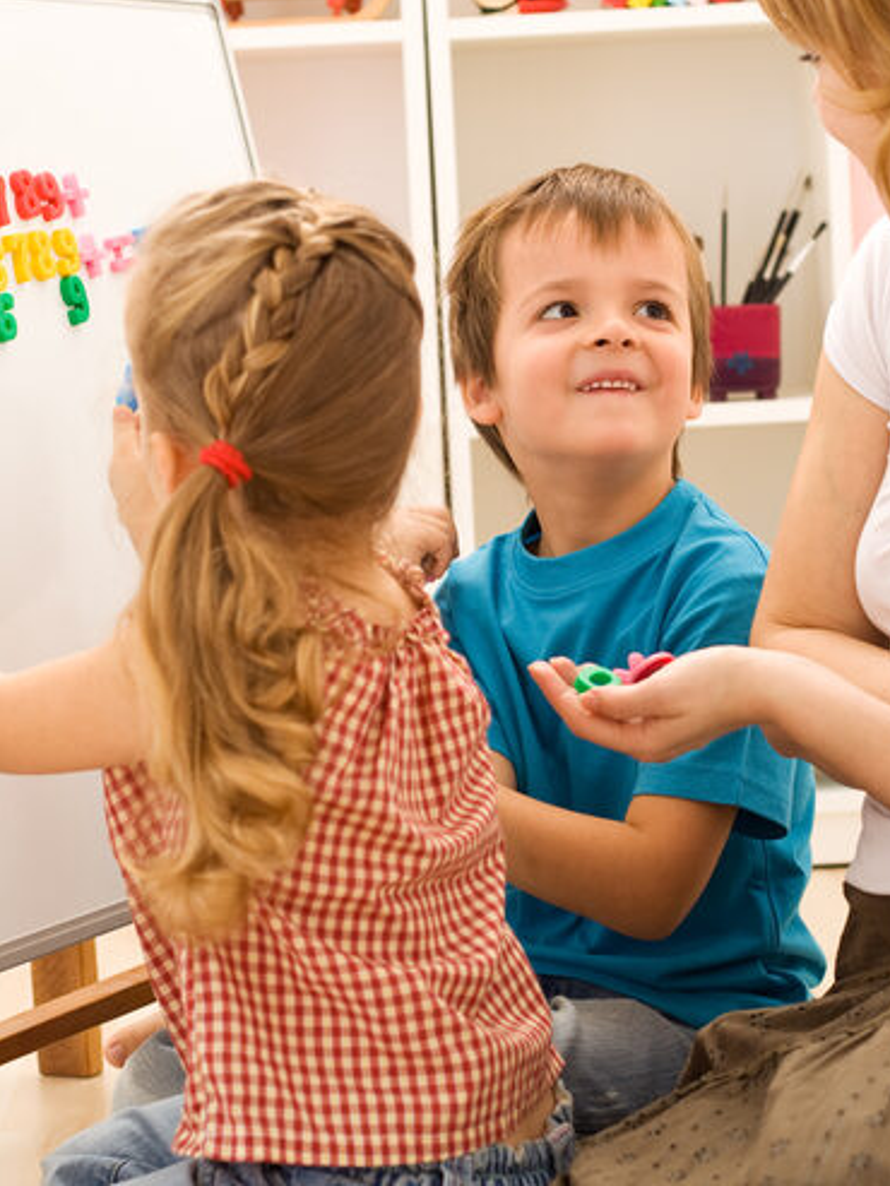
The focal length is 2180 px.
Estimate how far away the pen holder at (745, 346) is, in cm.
284.2
